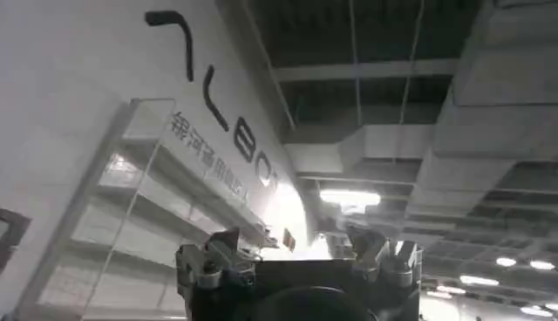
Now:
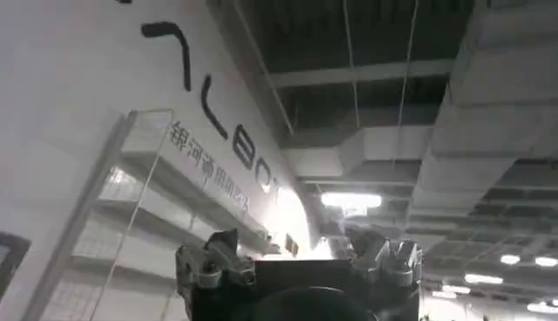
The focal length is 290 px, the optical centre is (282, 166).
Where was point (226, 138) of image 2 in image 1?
[227, 130]
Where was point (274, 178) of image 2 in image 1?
[273, 172]
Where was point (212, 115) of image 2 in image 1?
[213, 106]
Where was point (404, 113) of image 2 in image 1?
[406, 112]
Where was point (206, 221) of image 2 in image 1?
[204, 212]
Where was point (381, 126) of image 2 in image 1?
[382, 124]
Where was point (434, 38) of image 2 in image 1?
[439, 37]
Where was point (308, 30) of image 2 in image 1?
[312, 24]
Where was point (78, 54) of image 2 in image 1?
[82, 39]
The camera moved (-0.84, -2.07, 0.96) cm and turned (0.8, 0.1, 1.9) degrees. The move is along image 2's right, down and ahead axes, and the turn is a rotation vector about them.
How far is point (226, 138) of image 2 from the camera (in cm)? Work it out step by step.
In image 1: (227, 130)
Lens distortion: small
With the camera's turn undone = (227, 130) rotated by (-0.8, -0.1, -1.9) degrees = (225, 136)
Disparity in y = 136 − 138 = -2 px, too small to triangulate
Depth ≈ 335.3 cm
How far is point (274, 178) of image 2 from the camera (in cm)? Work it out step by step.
In image 1: (273, 172)
Lens distortion: small
With the camera's turn undone = (273, 172) rotated by (-0.8, -0.1, -1.9) degrees = (273, 176)
Disparity in y = 176 − 178 = -2 px, too small to triangulate
Depth ≈ 502.8 cm
